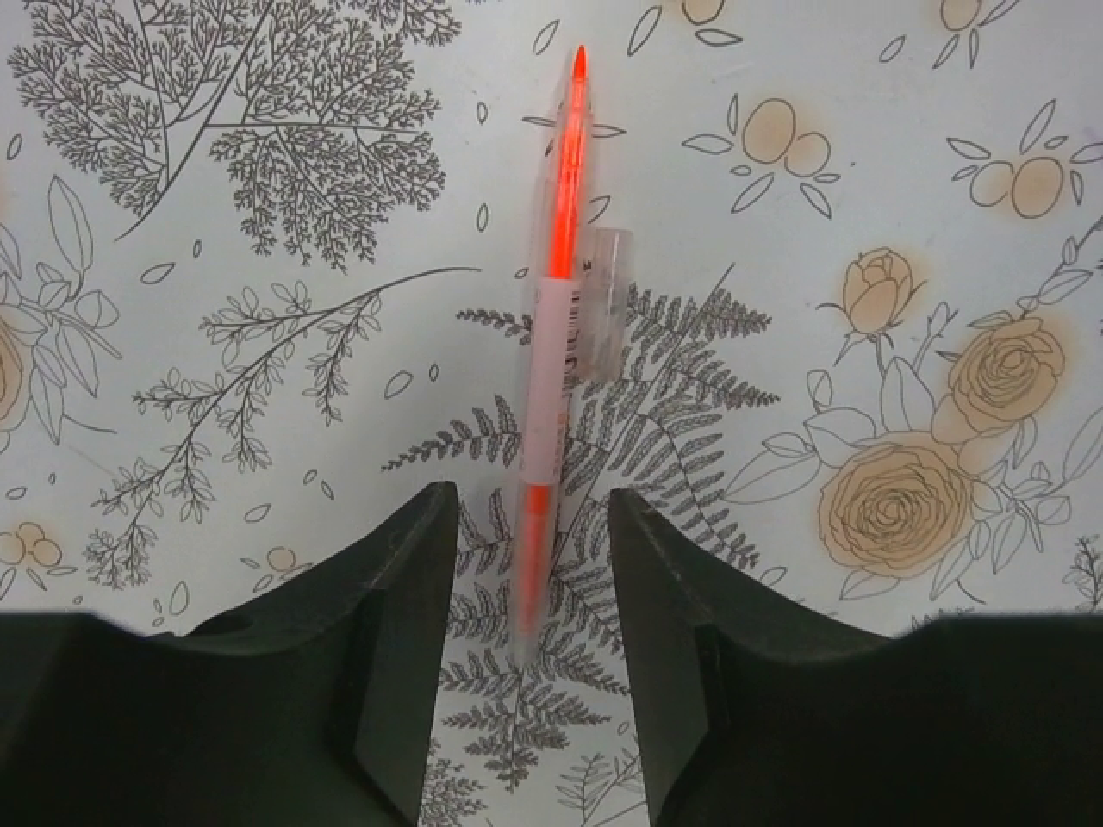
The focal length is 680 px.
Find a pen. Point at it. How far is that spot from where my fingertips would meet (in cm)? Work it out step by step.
Where the fingertips would meet: pixel (531, 501), depth ≈ 14.9 cm
Pen: pixel (557, 293), depth ≈ 14.3 cm
Forward = object depth − fingertip depth = 14.3 − 14.9 = -0.6 cm
Right of the fingertips ≈ 0.5 cm
Down from the fingertips ≈ -4.5 cm
Straight-line distance = √(forward² + right² + down²) = √((-0.6)² + 0.5² + (-4.5)²) = 4.6 cm
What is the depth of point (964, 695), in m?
0.031
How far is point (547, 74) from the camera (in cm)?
13.9
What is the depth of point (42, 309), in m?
0.156
